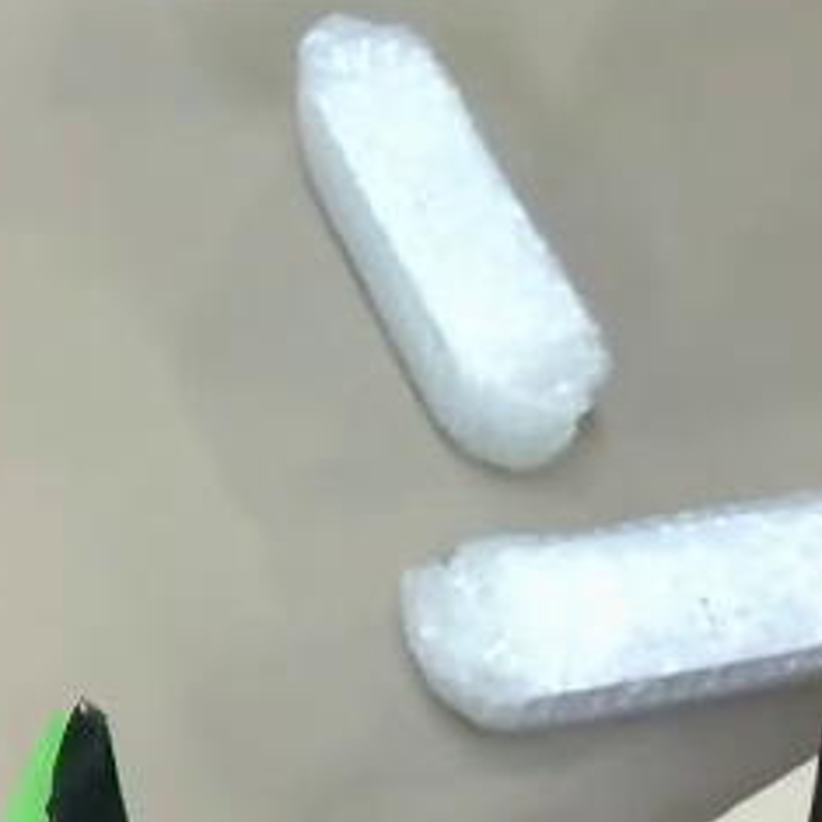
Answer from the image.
Query: Give me a length estimate for the bubble wrap near (487, 327). (Unit: centimeters) A rough figure will do.
Result: 18 centimeters
Query: Estimate depth: the bubble wrap near (487, 327). (Unit: centimeters) A rough figure will do.
Result: 42 centimeters
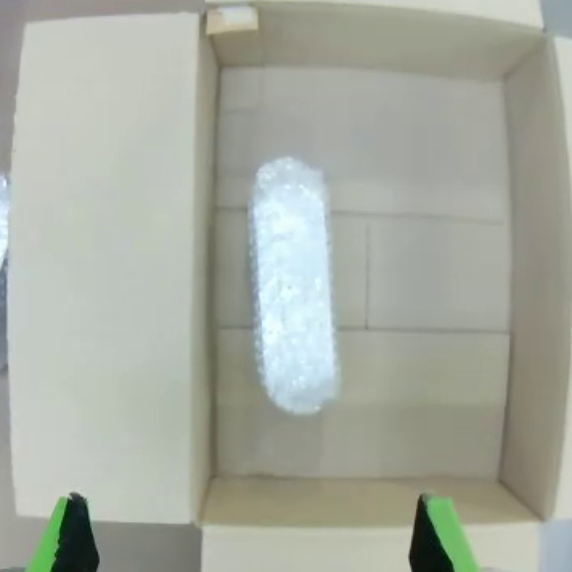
Query: Estimate depth: the bubble wrap near (291, 264). (Unit: centimeters) A rough figure will do.
Result: 38 centimeters
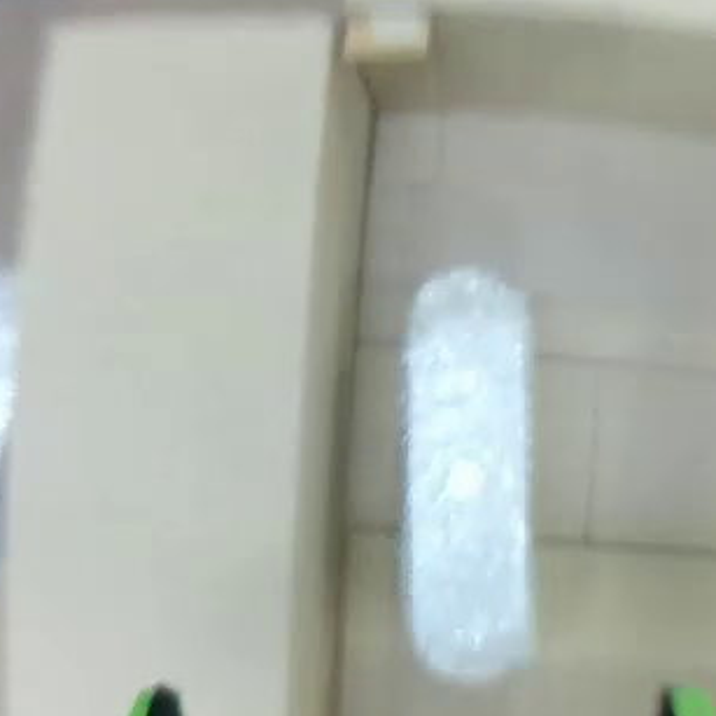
Query: Estimate depth: the bubble wrap near (465, 358). (Unit: centimeters) A rough figure will do.
Result: 33 centimeters
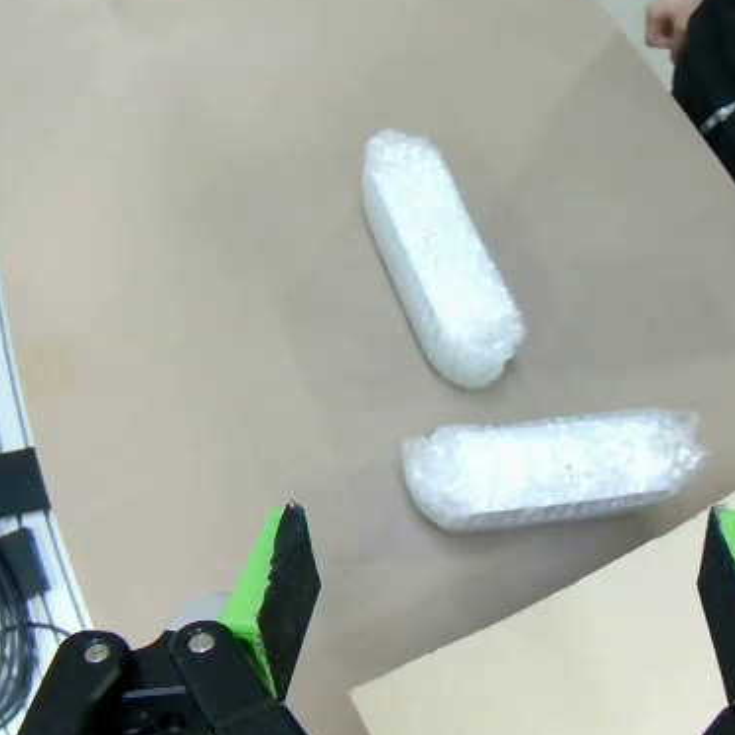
Query: Estimate depth: the bubble wrap near (462, 312). (Unit: centimeters) A rough figure will do.
Result: 43 centimeters
